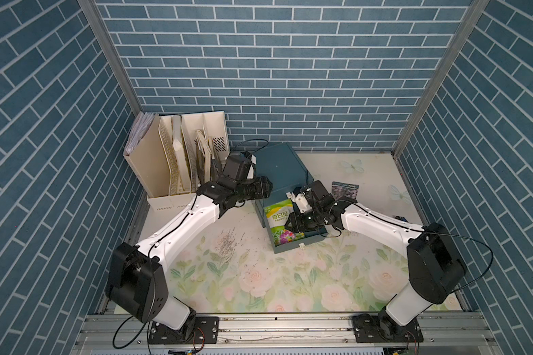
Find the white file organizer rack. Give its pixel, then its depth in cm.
(198, 145), 97.1 cm
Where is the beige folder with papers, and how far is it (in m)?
(145, 147), 0.847 m
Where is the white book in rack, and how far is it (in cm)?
(178, 143), 88.9 cm
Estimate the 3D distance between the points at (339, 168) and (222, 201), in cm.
77.5
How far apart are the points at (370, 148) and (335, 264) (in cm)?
65.7
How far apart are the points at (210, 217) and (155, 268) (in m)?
0.159
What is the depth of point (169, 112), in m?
1.097
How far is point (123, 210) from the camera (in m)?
0.978
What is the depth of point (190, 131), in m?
1.050
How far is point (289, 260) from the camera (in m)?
0.898
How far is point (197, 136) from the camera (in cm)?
100.0
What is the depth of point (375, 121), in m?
1.135
